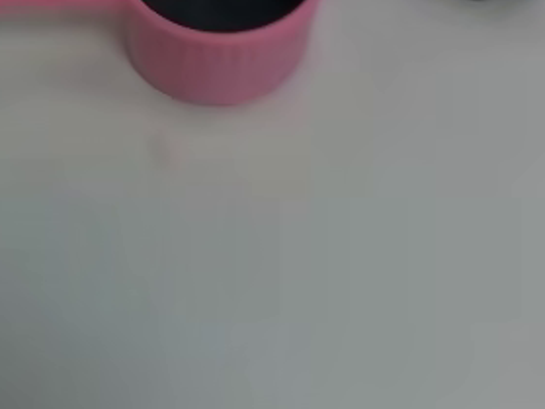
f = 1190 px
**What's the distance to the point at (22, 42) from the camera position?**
Approximately 52.2 centimetres

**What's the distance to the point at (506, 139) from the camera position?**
Approximately 52.0 centimetres

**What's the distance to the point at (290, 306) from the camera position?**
Approximately 46.9 centimetres

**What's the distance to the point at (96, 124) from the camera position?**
Approximately 50.4 centimetres

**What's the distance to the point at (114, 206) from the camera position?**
Approximately 48.4 centimetres

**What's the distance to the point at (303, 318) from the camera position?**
Approximately 46.7 centimetres

